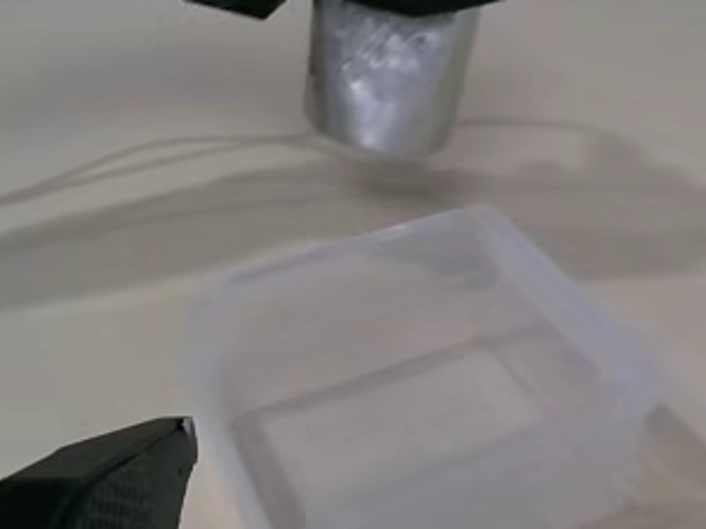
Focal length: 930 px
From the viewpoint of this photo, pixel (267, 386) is 32 cm away.
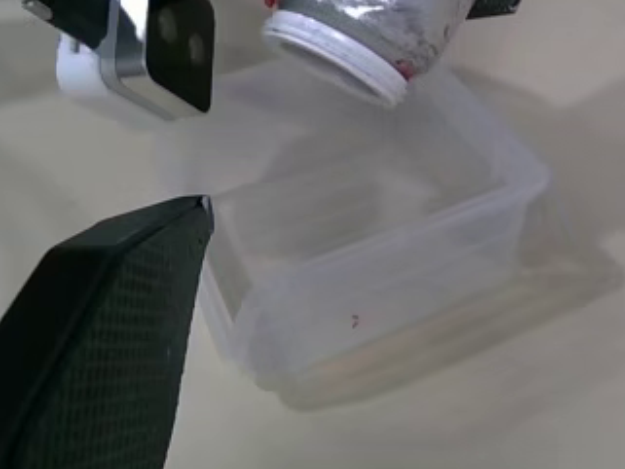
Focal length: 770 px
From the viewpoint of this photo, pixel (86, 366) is 7 cm away.
